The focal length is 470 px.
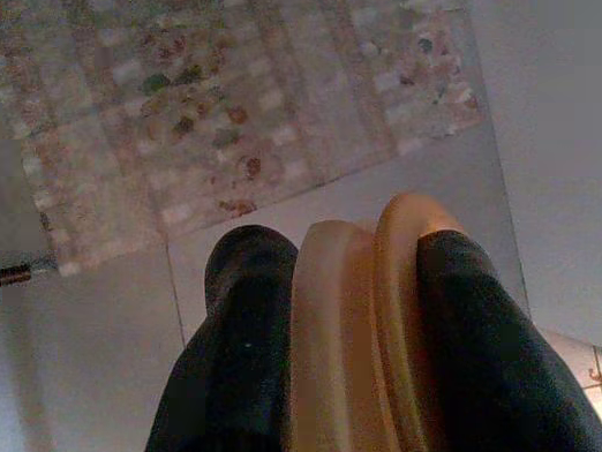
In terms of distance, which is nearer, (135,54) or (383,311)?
(383,311)

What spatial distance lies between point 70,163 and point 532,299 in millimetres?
686

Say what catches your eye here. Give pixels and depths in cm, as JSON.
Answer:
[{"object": "patterned mat", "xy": [224, 93], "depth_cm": 67.1}, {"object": "orange plate", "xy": [356, 360], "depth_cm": 6.7}]

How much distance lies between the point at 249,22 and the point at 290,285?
67.7cm

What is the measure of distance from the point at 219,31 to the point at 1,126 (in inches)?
13.28

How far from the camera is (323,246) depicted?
0.296 feet

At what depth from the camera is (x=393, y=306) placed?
0.232 feet

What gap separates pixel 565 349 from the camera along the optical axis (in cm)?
65.8

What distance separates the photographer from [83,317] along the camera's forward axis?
65.6cm

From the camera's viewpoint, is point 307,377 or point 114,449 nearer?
point 307,377

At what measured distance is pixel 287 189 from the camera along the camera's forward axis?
667 millimetres

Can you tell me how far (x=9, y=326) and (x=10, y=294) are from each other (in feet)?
0.147

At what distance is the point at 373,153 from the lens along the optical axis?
669 mm

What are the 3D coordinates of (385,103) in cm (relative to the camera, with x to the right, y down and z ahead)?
(12.5, -17.9, 67.2)

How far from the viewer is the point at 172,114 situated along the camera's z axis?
669 millimetres

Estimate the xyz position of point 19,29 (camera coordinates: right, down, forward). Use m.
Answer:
(-0.401, -0.280, 0.673)

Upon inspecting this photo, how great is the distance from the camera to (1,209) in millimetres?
664
